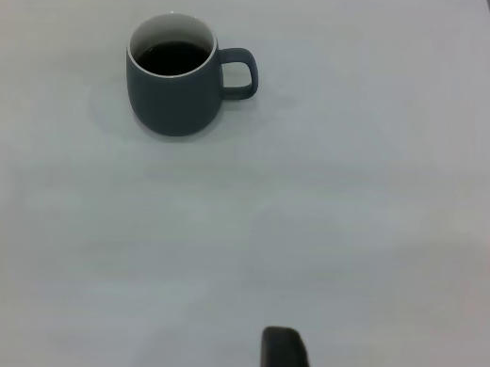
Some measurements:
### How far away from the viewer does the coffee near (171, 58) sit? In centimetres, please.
about 57.1 cm

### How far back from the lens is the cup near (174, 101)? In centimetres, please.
about 52.7 cm

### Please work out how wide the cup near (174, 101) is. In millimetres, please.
about 102 mm

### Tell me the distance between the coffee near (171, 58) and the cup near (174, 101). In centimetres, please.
about 6.7 cm

